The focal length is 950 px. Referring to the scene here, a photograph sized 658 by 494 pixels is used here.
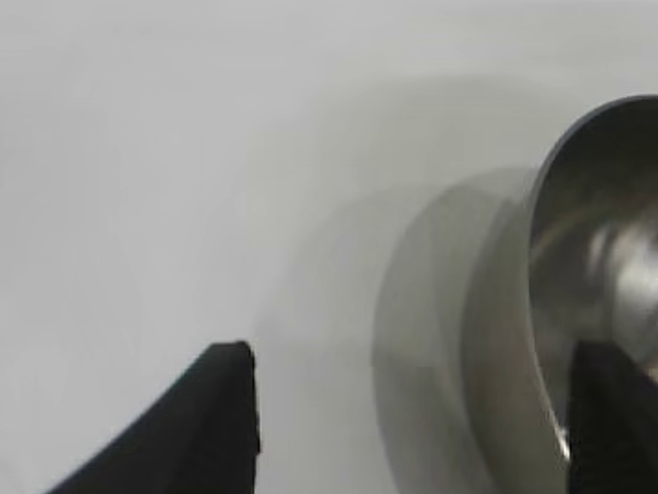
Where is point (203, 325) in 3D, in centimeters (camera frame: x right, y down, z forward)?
(-4.5, 2.8, 35.1)

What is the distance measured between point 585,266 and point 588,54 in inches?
5.70

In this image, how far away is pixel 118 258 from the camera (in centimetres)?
34.7

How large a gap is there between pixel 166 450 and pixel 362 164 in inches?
12.72

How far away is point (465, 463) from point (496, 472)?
0.028 meters

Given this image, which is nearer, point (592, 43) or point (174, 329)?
point (174, 329)

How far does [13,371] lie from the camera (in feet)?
1.038

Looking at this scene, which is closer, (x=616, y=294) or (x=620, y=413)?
(x=620, y=413)

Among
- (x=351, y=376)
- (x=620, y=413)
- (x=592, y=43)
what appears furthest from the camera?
(x=592, y=43)

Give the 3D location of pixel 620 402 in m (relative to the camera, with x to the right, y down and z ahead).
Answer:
(0.031, 0.017, 0.100)

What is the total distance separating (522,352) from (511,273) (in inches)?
1.11

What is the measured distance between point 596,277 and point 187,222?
0.180 m

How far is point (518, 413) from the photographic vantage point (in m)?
0.299

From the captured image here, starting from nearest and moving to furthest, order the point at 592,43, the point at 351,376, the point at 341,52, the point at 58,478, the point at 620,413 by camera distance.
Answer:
1. the point at 620,413
2. the point at 58,478
3. the point at 351,376
4. the point at 341,52
5. the point at 592,43

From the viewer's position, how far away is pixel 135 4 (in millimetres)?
396

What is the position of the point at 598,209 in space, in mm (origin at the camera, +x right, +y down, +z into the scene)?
(116, -16, 402)

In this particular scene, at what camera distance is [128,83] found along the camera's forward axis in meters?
0.378

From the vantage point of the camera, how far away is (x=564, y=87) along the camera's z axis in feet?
1.580

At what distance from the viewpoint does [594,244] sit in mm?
411

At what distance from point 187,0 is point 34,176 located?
4.33 inches

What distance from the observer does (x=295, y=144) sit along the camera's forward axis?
1.317 feet

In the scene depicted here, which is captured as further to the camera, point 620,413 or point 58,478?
point 58,478

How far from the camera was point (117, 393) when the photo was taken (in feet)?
1.075
